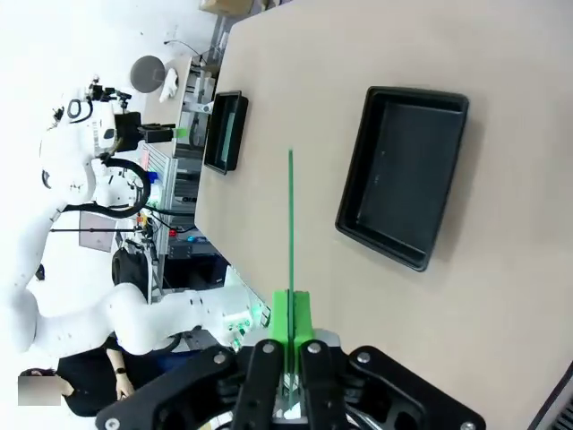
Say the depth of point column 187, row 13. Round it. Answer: ~2.7 metres
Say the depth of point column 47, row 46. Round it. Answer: ~2.1 metres
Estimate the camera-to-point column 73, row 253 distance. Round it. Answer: ~2.6 metres
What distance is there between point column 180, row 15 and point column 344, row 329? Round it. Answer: ~3.4 metres
